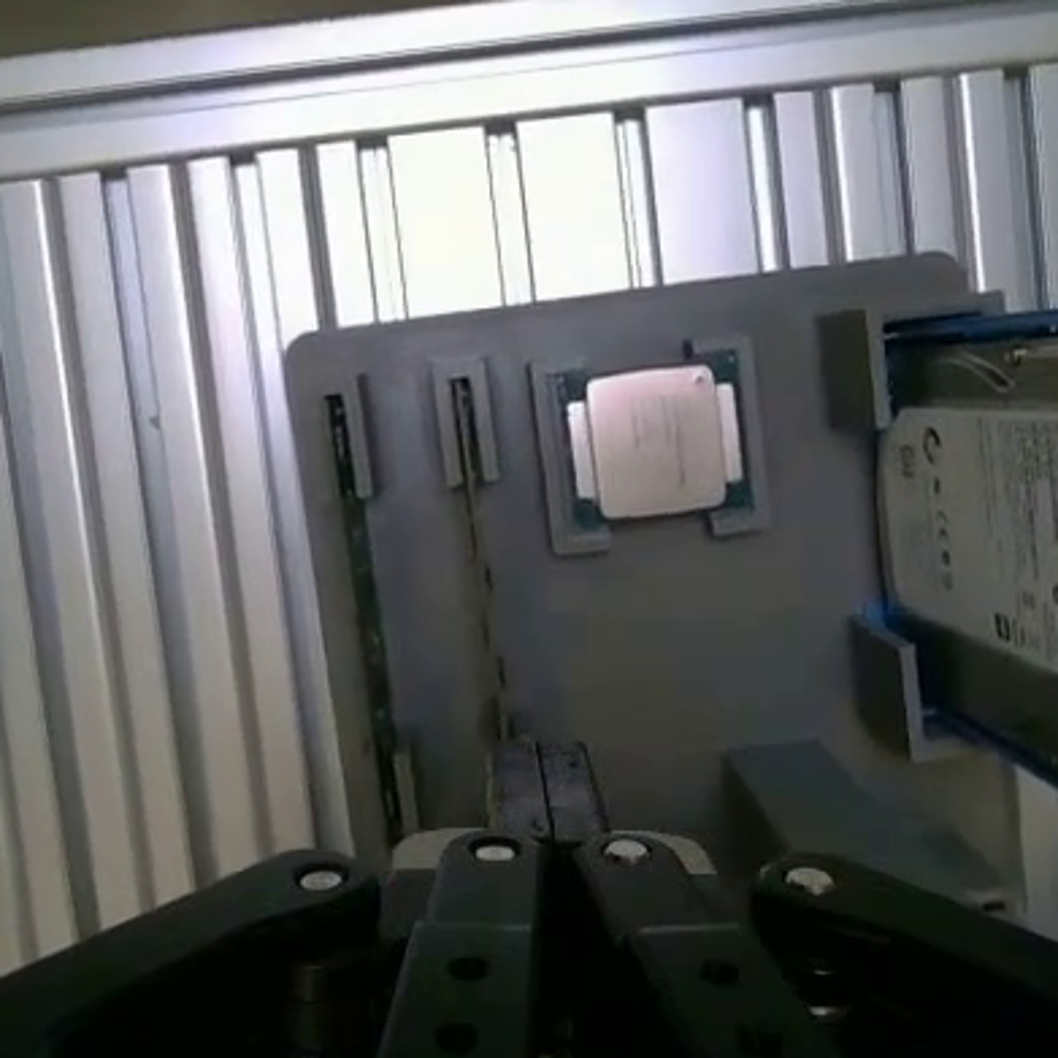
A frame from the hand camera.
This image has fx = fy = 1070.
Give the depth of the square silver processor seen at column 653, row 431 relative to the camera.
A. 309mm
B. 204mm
A.
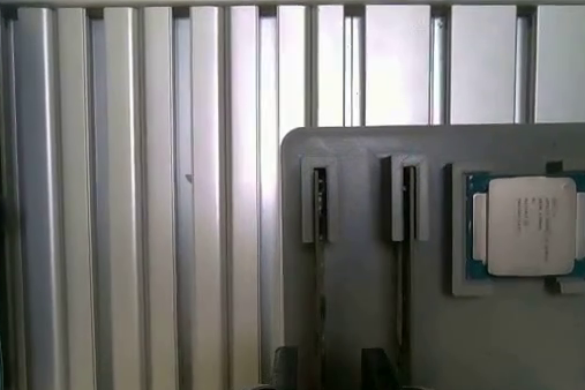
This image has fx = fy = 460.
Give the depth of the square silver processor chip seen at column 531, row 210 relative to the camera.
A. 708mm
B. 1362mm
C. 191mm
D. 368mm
C.
